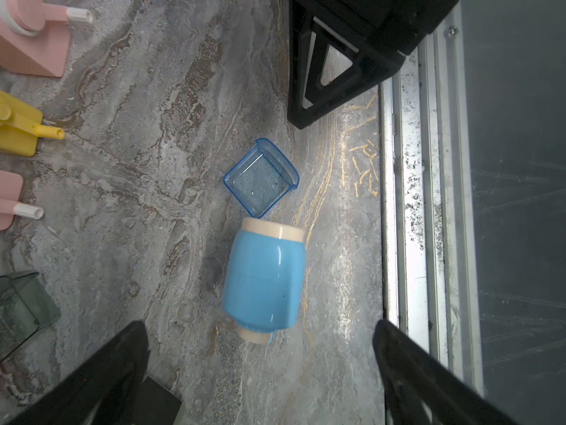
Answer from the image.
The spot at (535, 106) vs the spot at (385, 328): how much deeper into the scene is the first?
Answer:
17.5 centimeters
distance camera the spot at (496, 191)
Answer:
26.5 centimeters
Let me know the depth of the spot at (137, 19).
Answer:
23.5 centimeters
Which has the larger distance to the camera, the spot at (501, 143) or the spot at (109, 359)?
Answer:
The spot at (501, 143)
